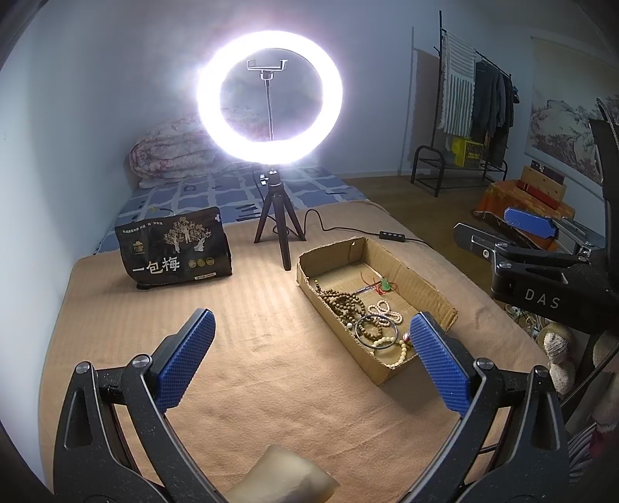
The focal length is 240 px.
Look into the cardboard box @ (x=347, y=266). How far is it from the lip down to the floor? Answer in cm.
6
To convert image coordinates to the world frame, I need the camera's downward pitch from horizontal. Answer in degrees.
35
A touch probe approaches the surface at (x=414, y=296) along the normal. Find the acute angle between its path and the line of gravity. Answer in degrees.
77
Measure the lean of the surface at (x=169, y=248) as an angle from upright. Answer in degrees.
11
